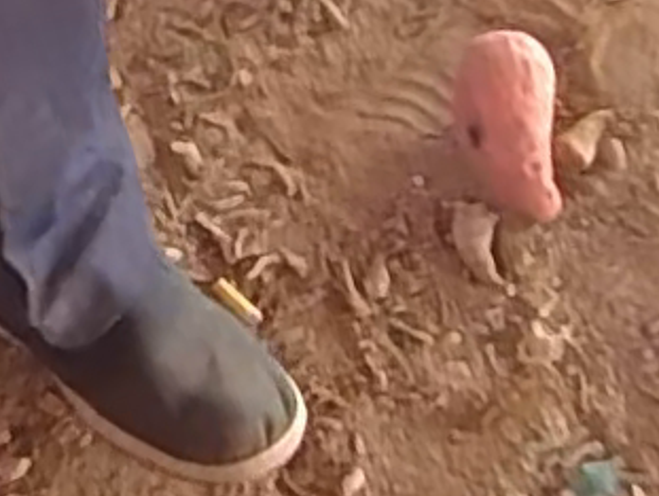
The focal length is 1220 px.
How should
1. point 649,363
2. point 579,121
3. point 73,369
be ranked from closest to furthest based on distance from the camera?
point 73,369
point 649,363
point 579,121

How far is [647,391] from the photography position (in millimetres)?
682

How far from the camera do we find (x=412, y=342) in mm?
695

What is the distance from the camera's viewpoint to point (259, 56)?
2.618 feet

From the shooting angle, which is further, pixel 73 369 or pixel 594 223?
pixel 594 223

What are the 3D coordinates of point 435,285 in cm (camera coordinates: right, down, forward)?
(6.2, 2.2, 71.8)

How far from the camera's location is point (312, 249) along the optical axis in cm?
72.8

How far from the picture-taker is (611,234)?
0.732 m

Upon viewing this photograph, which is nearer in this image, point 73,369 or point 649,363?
point 73,369

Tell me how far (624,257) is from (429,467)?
176 mm

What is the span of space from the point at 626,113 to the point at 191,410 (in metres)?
0.356

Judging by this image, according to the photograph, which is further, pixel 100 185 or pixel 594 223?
pixel 594 223

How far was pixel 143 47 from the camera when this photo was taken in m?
0.793

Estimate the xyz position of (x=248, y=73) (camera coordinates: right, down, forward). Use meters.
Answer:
(-0.052, -0.113, 0.789)

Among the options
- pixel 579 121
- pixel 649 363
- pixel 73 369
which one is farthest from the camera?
pixel 579 121

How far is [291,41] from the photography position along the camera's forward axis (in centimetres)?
80.3

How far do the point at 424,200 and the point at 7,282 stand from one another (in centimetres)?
28.2

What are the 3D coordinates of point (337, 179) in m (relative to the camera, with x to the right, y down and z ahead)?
(0.005, -0.043, 0.759)

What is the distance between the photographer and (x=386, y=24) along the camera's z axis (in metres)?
0.818

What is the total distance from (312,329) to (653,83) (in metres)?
0.280

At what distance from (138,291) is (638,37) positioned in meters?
0.393

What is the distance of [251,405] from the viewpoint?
59.4cm

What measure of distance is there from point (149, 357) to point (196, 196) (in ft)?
0.564
